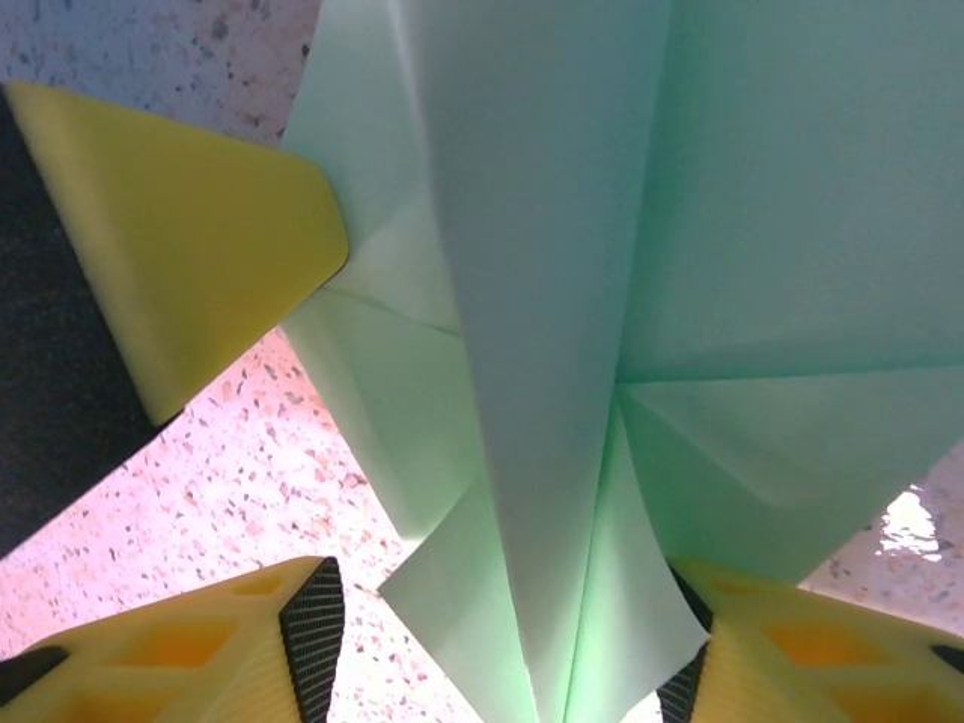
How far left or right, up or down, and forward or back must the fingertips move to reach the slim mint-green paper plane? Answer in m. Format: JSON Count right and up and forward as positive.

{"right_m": 0.023, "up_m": 0.038, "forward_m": 0.018}

